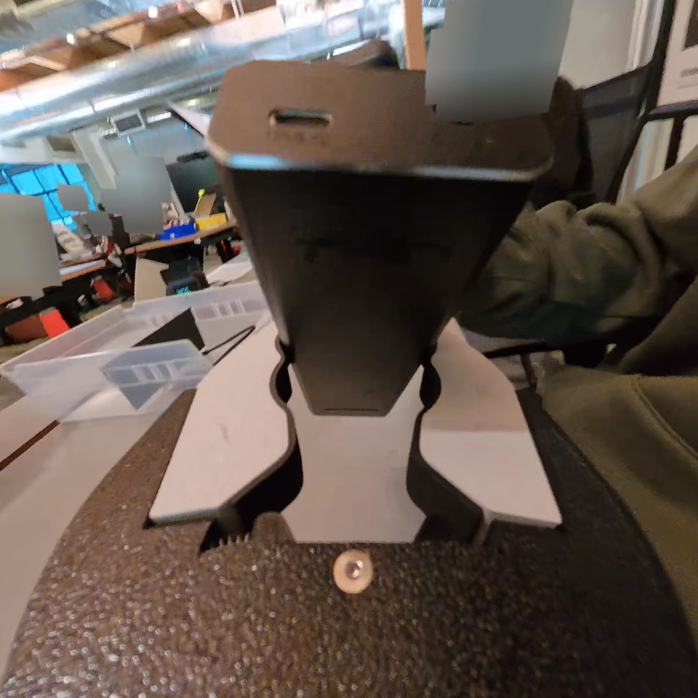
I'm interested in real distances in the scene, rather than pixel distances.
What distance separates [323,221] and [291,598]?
2.31 inches

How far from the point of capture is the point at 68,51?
448.0 cm

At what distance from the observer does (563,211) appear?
281mm

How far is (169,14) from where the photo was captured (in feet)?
13.238

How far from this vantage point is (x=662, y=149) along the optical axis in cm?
267.2

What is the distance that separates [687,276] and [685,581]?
23.4 centimetres

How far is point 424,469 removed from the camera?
0.226 ft

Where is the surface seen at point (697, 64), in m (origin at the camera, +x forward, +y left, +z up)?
(0.486, -0.538, 0.438)

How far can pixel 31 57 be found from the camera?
4200 millimetres

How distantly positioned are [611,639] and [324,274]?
0.074m

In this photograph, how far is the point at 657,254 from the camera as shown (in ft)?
0.873

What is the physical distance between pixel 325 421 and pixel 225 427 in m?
0.271

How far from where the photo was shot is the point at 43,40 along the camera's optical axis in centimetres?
303.7

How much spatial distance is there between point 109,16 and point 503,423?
461.6cm

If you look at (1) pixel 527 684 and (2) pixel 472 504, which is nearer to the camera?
(1) pixel 527 684

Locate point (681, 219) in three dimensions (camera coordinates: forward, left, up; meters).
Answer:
(0.245, -0.259, 0.101)

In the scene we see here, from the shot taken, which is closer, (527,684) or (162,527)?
(527,684)

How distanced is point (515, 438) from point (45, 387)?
553 millimetres

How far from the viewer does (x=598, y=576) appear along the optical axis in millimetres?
51

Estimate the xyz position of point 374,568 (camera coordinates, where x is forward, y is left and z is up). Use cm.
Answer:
(4.9, -0.4, -3.4)
